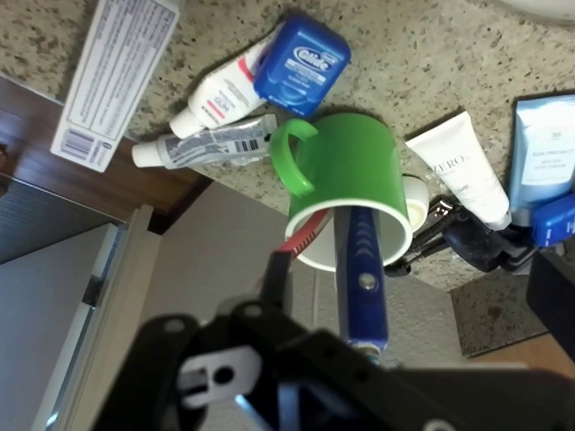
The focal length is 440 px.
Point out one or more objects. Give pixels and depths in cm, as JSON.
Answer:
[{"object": "red stick-like handle", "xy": [306, 233], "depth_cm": 26.0}]

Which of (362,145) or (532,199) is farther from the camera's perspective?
(532,199)

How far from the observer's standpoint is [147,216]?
1.814 meters

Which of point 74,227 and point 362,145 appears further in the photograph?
point 74,227

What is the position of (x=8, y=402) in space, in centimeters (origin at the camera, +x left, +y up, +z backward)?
(95.6, -64.7, -161.0)

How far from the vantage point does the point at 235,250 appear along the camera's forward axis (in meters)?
1.154

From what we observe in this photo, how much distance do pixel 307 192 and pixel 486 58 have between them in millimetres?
134

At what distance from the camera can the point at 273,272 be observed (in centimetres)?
13.8

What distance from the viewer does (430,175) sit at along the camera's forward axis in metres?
0.334

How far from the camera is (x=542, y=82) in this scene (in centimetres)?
26.2

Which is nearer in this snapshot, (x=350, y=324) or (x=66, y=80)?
(x=350, y=324)

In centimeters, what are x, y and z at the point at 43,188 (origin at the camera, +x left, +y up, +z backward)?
(92.9, 10.4, -177.6)

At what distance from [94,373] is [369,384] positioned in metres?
1.590

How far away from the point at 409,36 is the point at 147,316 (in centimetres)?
147.1

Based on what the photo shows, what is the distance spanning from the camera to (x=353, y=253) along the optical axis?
22.6 cm

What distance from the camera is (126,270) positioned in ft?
5.484

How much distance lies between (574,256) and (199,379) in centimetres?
38.3

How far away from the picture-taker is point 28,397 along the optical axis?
5.093 feet
